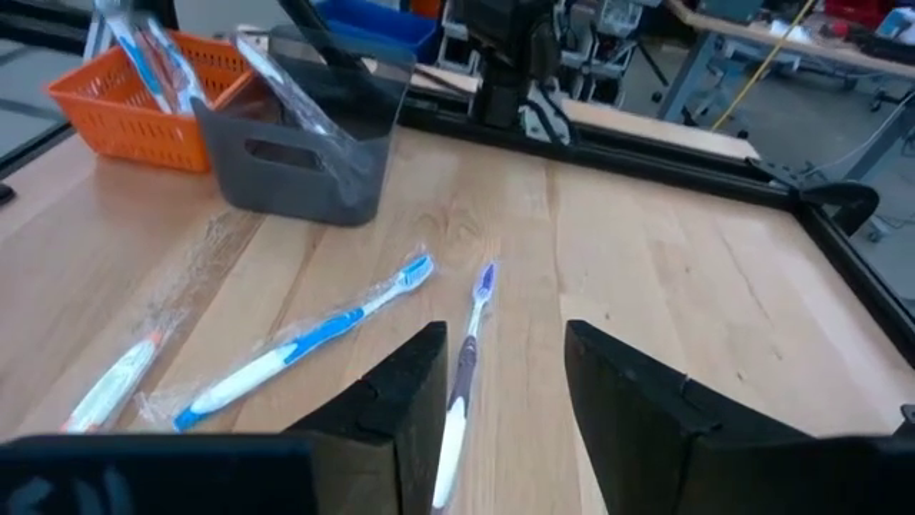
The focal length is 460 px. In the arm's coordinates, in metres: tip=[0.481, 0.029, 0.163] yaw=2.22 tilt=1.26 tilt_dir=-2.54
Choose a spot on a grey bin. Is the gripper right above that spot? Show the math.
Grey bin: pixel (308, 143)
Spot straight below the gripper: below the picture
Gap right in the picture ≈ -0.106 m
Gap up in the picture ≈ 0.217 m
Picture right, in the arm's axes = (cos(yaw), sin(yaw)) = (cos(2.22), sin(2.22)) = (-0.605, 0.797)
Picture up, in the arm's axes = (-sin(yaw), cos(yaw)) = (-0.797, -0.605)
Move = gap right × picture right + gap up × picture up = -0.106 × (-0.605, 0.797) + 0.217 × (-0.797, -0.605) = (-0.109, -0.216) m
Target = tip + move = (0.481, 0.029) + (-0.109, -0.216) = (0.372, -0.187) m
Distance to move = √((-0.109)² + (-0.216)²) = 0.242 m
Lined up (within 0.02 m)? 0.242 ≥ 0.02, so no
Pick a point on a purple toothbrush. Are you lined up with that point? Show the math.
Purple toothbrush: pixel (465, 359)
Spot straight below the gripper: below the picture
Gap right in the picture ≈ 0.017 m
Gap up in the picture ≈ 0.118 m
Picture right, in the arm's axes = (cos(yaw), sin(yaw)) = (cos(2.22), sin(2.22)) = (-0.605, 0.797)
Picture up, in the arm's axes = (-sin(yaw), cos(yaw)) = (-0.797, -0.605)
Move = gap right × picture right + gap up × picture up = 0.017 × (-0.605, 0.797) + 0.118 × (-0.797, -0.605) = (-0.104, -0.058) m
Target = tip + move = (0.481, 0.029) + (-0.104, -0.058) = (0.377, -0.029) m
Distance to move = √((-0.104)² + (-0.058)²) = 0.119 m
Lined up (within 0.02 m)? 0.119 ≥ 0.02, so no
